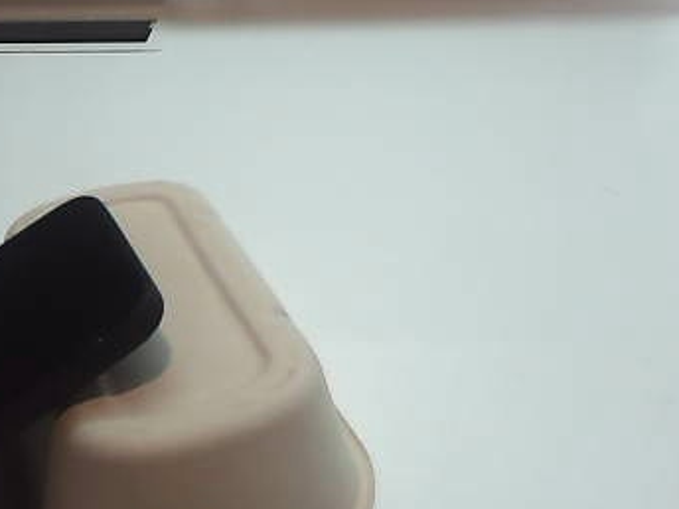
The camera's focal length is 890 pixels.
Seen from the camera, of the point at [40, 18] and the point at [93, 391] the further one is the point at [40, 18].
The estimated distance from the point at [642, 146] to the upturned beige tray @ [218, 433] is 34.9 cm.
Comparing the upturned beige tray @ [218, 433] and the point at [452, 168], the smaller distance from the camera belongs to the upturned beige tray @ [218, 433].
Of the two, the point at [535, 490] and the point at [642, 146], the one nearest the camera is the point at [535, 490].
The distance between the lens and the point at [389, 444] is 31.7 cm.
The scene depth at the point at [40, 176] is 47.5 cm.
In the real scene, the point at [452, 168] and the point at [535, 490] are separated by 22.5 cm, point to point.
